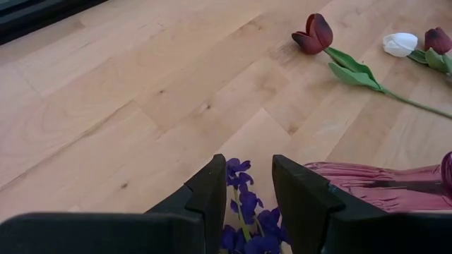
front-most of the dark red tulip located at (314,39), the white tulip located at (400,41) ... The dark red tulip.
